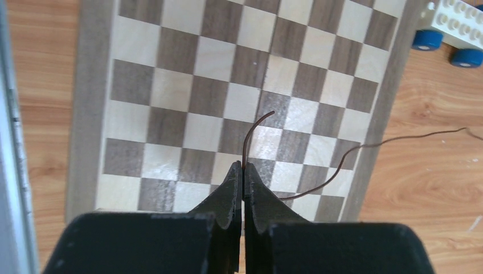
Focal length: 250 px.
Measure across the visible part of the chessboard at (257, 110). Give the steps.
Real span ≈ 28.9 cm
Opposite edges: (73, 110), (389, 110)
Span in pixels = 389 - 73 = 316 px
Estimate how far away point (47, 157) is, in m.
0.210
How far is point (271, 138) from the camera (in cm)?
22.8
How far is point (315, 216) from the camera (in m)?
0.262
